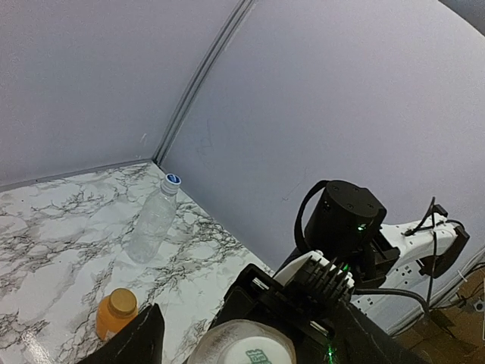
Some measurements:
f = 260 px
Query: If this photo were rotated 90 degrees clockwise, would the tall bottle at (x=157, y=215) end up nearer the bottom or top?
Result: top
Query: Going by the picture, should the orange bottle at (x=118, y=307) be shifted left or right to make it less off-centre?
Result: right
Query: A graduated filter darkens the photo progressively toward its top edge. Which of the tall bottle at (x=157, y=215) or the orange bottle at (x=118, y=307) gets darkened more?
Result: the tall bottle
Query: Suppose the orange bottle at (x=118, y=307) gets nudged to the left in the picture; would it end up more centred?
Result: no
